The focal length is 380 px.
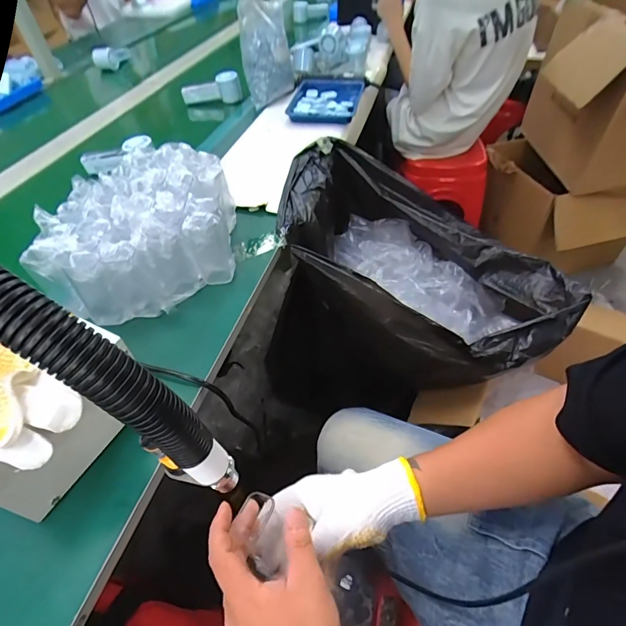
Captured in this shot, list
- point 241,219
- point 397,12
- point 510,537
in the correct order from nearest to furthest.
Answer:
point 510,537 < point 241,219 < point 397,12

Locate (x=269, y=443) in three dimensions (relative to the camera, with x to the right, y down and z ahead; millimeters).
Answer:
(-128, 381, 1119)

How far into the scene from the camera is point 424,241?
854mm

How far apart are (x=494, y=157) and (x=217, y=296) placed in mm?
1322

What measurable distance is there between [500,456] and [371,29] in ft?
4.750

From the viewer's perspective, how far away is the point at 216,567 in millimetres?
312

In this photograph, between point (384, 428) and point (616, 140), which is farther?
point (616, 140)

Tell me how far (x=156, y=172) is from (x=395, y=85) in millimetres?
1160

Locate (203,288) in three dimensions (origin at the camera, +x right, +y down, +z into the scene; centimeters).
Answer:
(-15.9, -3.5, 55.6)

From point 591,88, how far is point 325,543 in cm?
192.6

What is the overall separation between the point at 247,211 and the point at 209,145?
773mm

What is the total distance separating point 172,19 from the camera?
6.679 feet

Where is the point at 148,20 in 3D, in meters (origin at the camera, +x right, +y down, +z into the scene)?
(-0.842, -1.497, 1.960)

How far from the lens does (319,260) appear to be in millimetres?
640

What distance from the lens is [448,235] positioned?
78.0 cm

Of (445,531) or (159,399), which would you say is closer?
(159,399)

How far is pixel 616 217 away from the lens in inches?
50.02

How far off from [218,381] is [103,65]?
1152 mm

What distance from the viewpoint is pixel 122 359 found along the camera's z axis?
0.196 meters

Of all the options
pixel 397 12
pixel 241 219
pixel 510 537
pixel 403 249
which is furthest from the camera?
pixel 397 12

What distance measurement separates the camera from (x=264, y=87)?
0.971m

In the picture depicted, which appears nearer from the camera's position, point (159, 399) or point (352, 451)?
point (159, 399)

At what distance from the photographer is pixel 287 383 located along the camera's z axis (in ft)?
3.751
